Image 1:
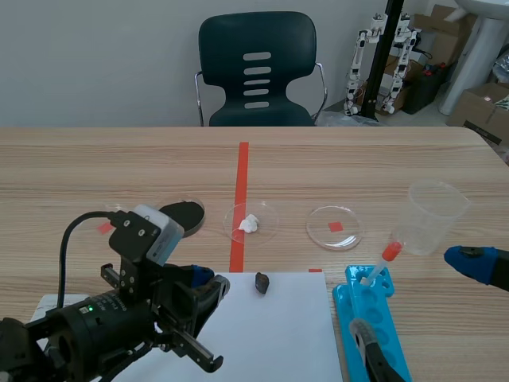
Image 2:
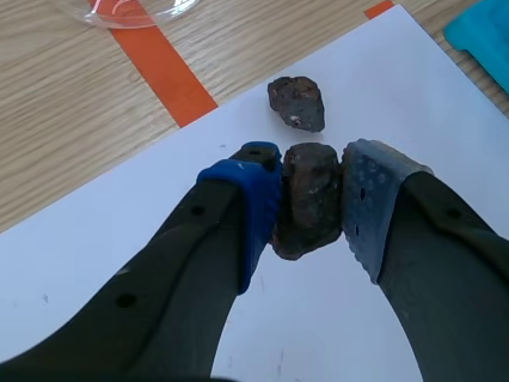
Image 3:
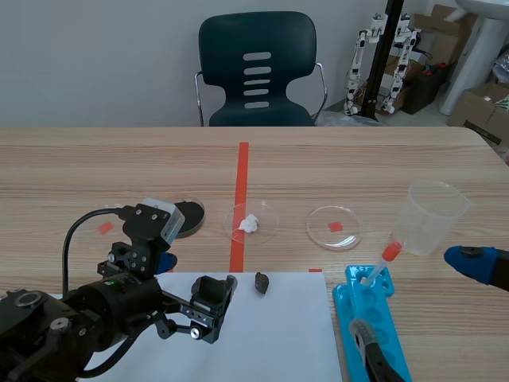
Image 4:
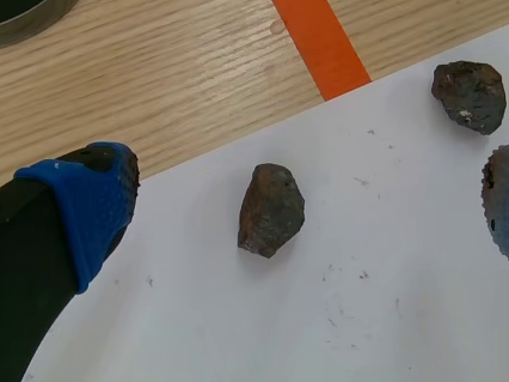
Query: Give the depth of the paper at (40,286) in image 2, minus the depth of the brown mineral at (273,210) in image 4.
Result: 3.7 cm.
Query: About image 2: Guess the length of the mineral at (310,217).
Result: 3.5 cm.
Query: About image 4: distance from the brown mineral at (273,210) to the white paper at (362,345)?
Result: 5.4 cm.
